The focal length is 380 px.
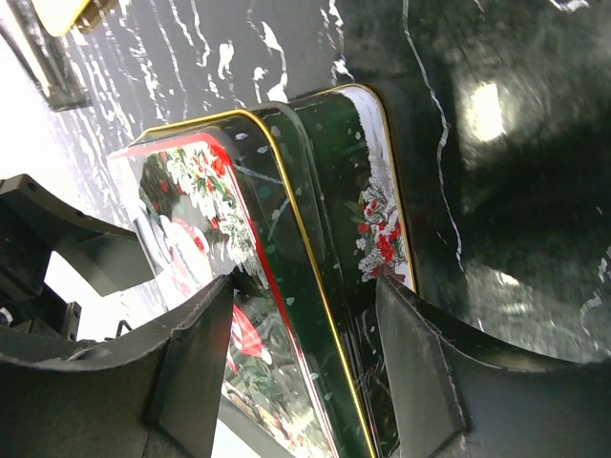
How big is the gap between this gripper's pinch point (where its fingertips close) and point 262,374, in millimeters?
50

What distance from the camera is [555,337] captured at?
0.129 meters

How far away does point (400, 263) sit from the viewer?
5.84 inches

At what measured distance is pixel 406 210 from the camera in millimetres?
156

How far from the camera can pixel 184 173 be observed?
130 mm

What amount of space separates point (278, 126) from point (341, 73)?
57mm

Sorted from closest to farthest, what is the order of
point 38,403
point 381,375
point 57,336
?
point 38,403 → point 381,375 → point 57,336

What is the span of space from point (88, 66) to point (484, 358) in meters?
0.451

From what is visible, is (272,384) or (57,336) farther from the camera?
(57,336)

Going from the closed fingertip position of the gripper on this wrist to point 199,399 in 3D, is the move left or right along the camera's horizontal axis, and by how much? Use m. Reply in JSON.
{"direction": "left", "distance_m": 0.026}

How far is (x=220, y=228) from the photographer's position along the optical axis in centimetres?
12.8

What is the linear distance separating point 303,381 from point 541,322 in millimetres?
87

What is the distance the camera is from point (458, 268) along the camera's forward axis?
0.147 meters

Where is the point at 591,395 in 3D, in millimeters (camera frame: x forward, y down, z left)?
(38, 17, -29)

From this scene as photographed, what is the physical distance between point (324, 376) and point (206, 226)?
0.224 feet

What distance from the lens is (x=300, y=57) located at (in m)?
0.165

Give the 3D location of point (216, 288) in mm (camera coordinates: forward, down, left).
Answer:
(123, 18, 31)

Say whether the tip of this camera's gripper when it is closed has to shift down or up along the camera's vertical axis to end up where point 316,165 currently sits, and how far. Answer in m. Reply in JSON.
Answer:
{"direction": "up", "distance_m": 0.041}

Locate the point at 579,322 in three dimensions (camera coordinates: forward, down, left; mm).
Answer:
(121, 29, -88)

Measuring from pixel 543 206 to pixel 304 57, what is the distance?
11.3 centimetres

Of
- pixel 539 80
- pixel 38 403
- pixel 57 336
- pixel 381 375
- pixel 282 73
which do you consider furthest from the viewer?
pixel 57 336

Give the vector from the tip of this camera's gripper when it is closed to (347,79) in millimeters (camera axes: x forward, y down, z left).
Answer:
(3, -82, -17)

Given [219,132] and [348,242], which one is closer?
[219,132]

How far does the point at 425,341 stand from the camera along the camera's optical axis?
0.082m

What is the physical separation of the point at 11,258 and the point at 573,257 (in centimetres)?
26.3

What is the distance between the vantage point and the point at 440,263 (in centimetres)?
15.3

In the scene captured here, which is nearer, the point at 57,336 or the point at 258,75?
the point at 258,75
